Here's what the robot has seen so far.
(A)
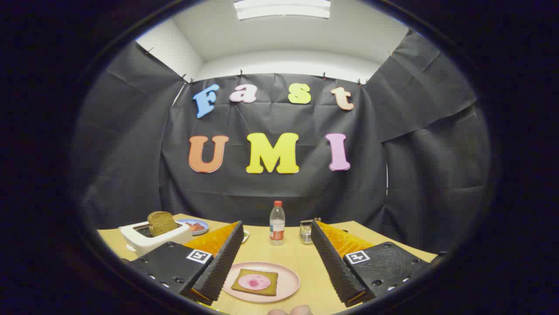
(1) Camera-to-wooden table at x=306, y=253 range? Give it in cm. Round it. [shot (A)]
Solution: The range from the camera to the wooden table at x=306, y=253 is 41 cm.
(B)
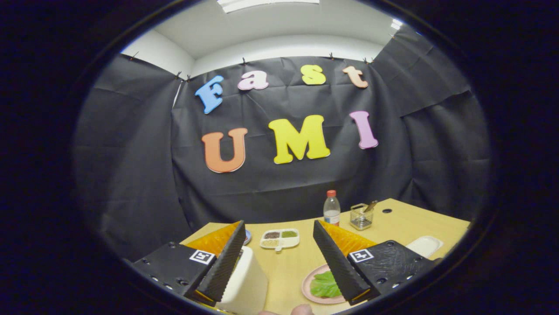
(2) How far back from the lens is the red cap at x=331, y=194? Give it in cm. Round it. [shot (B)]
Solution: The red cap at x=331, y=194 has a depth from the camera of 47 cm.
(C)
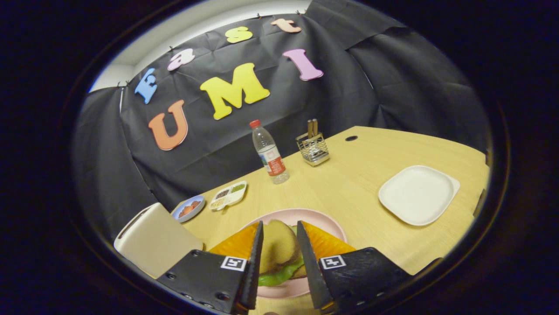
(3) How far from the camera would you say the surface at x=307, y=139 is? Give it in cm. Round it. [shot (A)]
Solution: From where the picture was taken, the surface at x=307, y=139 is about 100 cm away.
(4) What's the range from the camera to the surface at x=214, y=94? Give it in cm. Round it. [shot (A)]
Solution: The distance between the lens and the surface at x=214, y=94 is 100 cm.
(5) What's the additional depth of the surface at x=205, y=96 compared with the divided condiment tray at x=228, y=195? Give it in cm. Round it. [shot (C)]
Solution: The distance from the camera to the surface at x=205, y=96 minus the distance to the divided condiment tray at x=228, y=195 comes out to 19 cm.
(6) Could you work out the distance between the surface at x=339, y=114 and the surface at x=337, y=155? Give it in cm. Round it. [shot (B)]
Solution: The real-world distance between the surface at x=339, y=114 and the surface at x=337, y=155 is approximately 34 cm.
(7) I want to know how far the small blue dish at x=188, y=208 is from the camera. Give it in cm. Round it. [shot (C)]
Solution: The z-distance from the camera to the small blue dish at x=188, y=208 is 46 cm.
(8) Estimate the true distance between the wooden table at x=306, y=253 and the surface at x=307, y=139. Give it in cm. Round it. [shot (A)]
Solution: The distance separating the wooden table at x=306, y=253 and the surface at x=307, y=139 is roughly 83 cm.
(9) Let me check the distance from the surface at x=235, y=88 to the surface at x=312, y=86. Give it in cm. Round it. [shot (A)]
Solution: The Euclidean distance from the surface at x=235, y=88 to the surface at x=312, y=86 measures 68 cm.
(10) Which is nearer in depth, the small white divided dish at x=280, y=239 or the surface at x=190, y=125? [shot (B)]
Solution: Depth-wise, of the small white divided dish at x=280, y=239 and the surface at x=190, y=125, the nearer is the small white divided dish at x=280, y=239.
